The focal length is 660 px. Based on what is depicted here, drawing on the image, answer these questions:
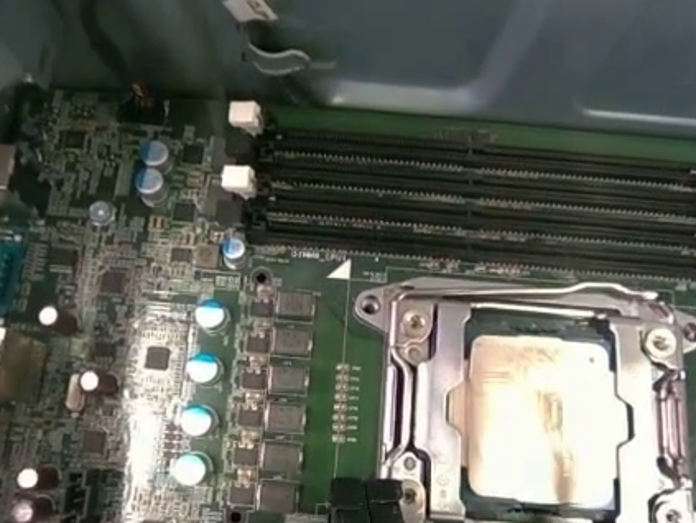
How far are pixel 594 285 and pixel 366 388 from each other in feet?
0.239

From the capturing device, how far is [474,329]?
186 millimetres

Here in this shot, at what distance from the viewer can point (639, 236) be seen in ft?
0.650

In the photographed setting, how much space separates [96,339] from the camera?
18.2 cm

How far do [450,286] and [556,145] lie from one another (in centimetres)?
5.8

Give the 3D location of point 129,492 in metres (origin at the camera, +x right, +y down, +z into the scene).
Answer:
(-0.058, 0.062, 0.172)

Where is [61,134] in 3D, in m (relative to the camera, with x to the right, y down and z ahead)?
(-0.089, -0.039, 0.198)

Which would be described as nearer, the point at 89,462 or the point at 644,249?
the point at 89,462

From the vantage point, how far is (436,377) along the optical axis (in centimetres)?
17.9

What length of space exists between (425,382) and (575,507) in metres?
0.051

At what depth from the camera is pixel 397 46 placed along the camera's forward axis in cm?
18.2

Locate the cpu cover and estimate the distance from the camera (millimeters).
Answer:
[655,407], 181 millimeters

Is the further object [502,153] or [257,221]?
[502,153]

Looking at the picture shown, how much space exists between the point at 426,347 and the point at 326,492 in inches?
1.88

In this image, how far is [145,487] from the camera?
6.79 inches

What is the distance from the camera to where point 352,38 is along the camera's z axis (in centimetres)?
18.0

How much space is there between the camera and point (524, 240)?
197 mm
